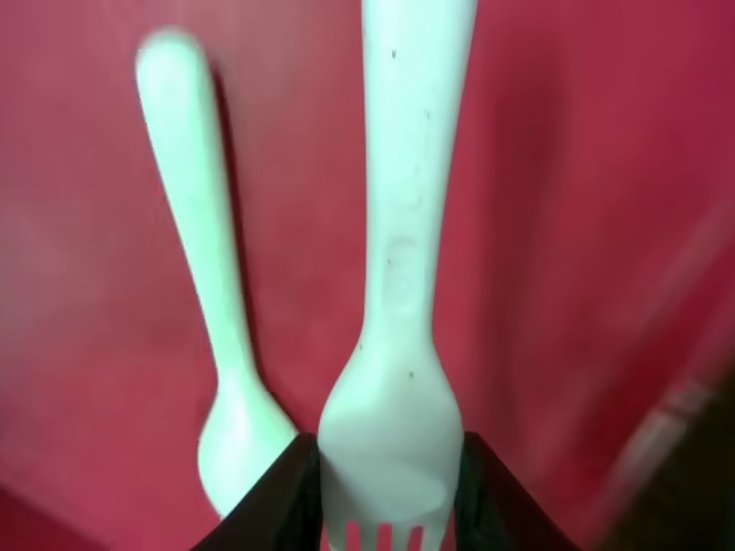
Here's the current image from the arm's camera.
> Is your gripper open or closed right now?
It is closed around a utensil, with the fingers held apart by it.
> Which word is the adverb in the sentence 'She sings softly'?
Softly
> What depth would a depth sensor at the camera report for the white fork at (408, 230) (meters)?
0.082 m
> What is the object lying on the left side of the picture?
It is a small pale spoon.
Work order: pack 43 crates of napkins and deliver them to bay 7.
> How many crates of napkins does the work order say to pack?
43 crates
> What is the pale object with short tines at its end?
It is a fork, or a spork-like utensil.
